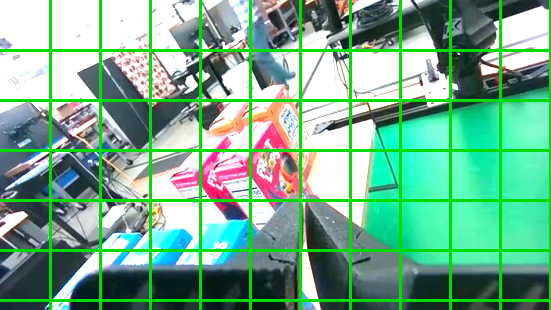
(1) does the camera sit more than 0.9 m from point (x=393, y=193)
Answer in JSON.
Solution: {"estimate": false}
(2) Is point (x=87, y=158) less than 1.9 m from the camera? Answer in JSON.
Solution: {"estimate": false}
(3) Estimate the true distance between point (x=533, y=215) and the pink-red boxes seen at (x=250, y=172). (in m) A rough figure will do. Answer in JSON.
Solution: {"estimate_m": 0.4}
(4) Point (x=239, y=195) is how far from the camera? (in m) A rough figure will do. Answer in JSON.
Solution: {"estimate_m": 0.3}
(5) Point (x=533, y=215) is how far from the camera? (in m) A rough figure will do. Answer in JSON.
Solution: {"estimate_m": 0.4}
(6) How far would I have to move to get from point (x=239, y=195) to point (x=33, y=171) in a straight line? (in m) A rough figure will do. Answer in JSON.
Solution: {"estimate_m": 3.1}
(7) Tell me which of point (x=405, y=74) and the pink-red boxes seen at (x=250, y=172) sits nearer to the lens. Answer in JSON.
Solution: {"estimate": "pink-red boxes seen at (x=250, y=172)"}
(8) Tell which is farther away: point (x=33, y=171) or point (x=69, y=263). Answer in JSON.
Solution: {"estimate": "point (x=33, y=171)"}
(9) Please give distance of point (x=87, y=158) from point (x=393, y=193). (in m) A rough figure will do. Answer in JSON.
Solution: {"estimate_m": 3.6}
